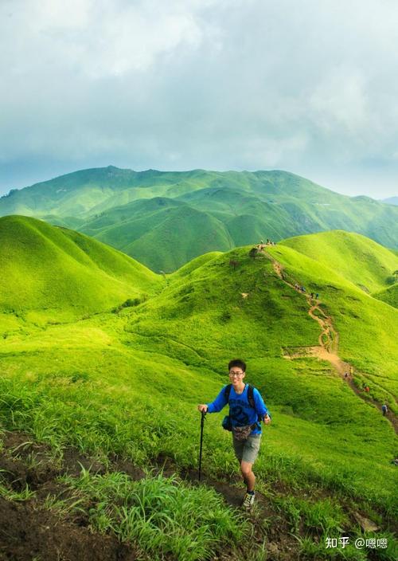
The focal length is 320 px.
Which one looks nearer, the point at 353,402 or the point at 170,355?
the point at 353,402

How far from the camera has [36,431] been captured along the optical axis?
9.05 meters

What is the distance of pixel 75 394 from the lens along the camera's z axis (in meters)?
13.6

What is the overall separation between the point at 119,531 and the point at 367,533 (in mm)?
7275

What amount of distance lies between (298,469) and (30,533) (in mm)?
10450

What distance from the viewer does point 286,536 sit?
314 inches

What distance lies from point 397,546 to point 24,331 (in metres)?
83.9

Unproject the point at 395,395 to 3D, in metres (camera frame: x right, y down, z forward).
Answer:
(26.43, 15.49, 43.62)

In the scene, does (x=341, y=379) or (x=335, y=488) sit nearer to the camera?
(x=335, y=488)

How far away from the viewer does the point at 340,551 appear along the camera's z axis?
7.60m

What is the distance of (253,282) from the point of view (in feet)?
259

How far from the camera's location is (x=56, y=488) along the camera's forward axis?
7.10 m

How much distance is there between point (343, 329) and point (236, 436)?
60932mm

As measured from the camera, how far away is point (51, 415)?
33.6ft

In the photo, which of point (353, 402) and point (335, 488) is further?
point (353, 402)

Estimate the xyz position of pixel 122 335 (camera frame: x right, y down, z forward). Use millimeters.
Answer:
(-15974, 11625, 68062)

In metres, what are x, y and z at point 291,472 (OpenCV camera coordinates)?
(3.54, 7.31, 12.37)

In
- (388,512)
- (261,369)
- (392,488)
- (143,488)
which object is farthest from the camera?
(261,369)

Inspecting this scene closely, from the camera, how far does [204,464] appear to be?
1089 centimetres

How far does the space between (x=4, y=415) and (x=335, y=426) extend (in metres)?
38.5

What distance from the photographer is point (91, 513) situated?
6457 millimetres

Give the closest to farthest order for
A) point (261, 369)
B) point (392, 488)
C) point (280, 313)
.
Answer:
point (392, 488)
point (261, 369)
point (280, 313)

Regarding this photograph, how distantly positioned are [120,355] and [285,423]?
25228mm
